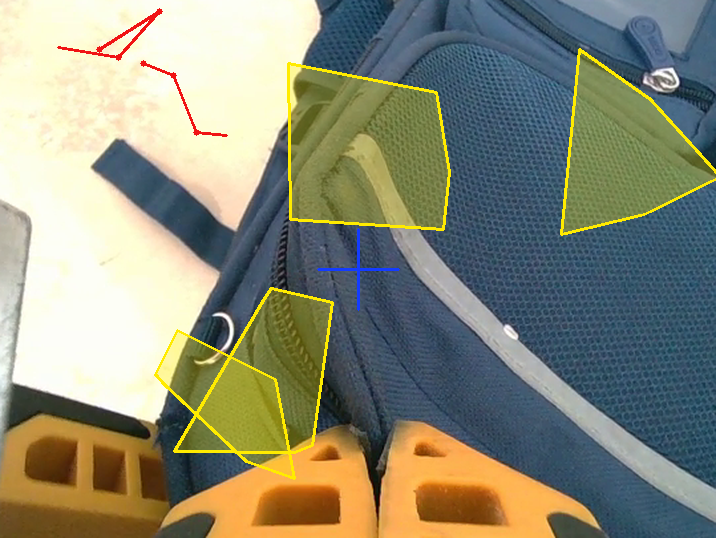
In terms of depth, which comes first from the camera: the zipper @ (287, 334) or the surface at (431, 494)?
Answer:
surface at (431, 494)
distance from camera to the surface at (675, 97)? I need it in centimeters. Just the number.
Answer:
23.6
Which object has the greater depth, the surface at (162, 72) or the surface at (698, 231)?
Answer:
surface at (162, 72)
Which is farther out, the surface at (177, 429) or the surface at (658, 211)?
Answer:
surface at (658, 211)
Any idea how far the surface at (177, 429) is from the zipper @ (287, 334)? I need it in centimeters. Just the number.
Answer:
3.6
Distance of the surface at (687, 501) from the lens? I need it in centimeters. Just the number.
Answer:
13.7
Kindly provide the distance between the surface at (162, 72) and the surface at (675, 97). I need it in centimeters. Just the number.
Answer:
30.0
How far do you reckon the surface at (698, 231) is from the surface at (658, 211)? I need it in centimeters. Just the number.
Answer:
1.4
